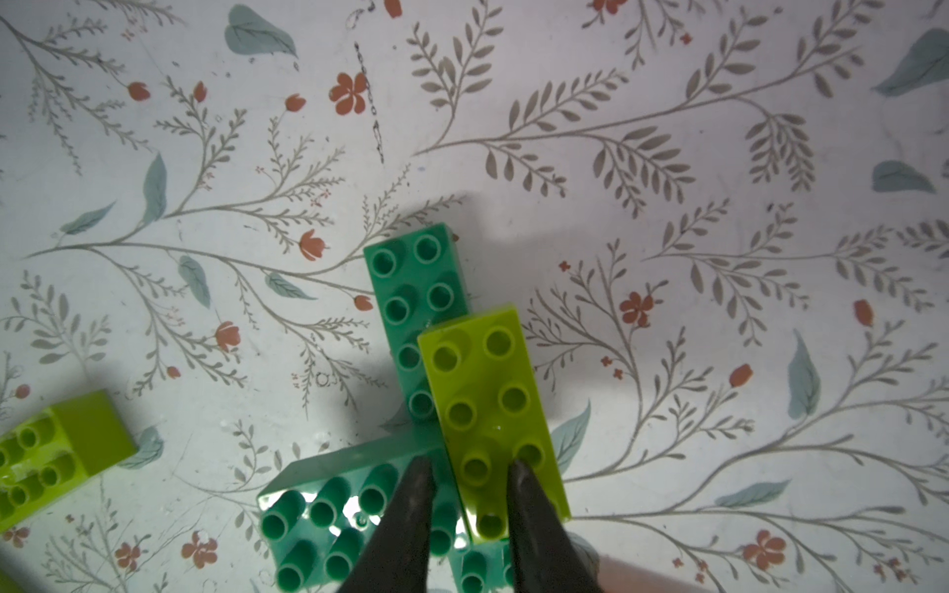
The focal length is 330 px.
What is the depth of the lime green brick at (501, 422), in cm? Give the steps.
Physical span ≈ 3.0 cm
Edges: (445, 438), (543, 412)
Span in pixels = √((543 - 445)² + (438 - 412)²) = 101 px
Distance from the camera = focal length × physical span / span in pixels = 330 × 3.0 / 101 = 9.8 cm
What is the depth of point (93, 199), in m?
0.147
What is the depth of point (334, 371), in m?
0.144
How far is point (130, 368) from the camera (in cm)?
15.0
